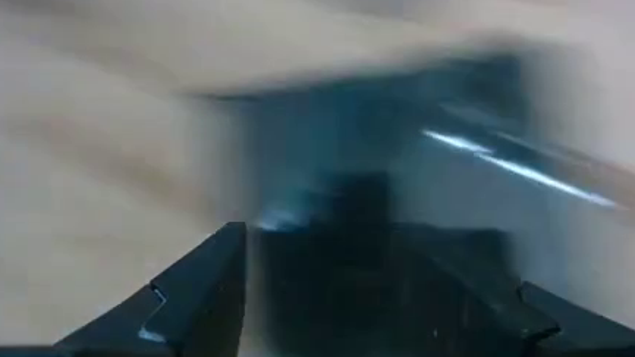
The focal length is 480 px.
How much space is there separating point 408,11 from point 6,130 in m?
0.191

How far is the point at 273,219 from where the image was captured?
0.579 ft

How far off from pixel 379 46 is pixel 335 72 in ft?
0.066

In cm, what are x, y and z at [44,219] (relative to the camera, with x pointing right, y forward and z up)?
(-12.5, 21.0, -1.9)

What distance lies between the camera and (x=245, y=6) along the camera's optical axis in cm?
20.2

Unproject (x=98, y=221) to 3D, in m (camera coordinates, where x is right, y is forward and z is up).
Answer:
(-0.097, 0.206, -0.019)

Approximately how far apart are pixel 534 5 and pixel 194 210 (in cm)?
15.6

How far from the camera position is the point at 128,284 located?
20.2 cm

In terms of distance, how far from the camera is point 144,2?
0.689 feet

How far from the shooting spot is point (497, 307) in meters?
0.071

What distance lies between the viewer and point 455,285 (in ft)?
0.270

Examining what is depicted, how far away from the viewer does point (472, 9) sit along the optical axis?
0.187 meters

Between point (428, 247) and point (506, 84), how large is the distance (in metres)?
0.112

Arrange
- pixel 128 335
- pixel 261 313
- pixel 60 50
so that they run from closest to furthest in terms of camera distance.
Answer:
pixel 128 335 < pixel 261 313 < pixel 60 50

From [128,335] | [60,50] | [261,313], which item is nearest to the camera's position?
[128,335]

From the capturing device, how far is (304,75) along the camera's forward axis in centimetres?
19.6

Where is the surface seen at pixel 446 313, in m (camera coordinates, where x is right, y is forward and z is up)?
(0.022, 0.086, -0.024)

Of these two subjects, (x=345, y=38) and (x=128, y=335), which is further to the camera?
(x=345, y=38)

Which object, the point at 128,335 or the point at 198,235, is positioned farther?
the point at 198,235

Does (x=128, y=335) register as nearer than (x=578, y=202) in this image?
Yes

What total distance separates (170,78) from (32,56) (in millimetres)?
74

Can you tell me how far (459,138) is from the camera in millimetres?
175

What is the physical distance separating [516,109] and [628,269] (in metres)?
0.067
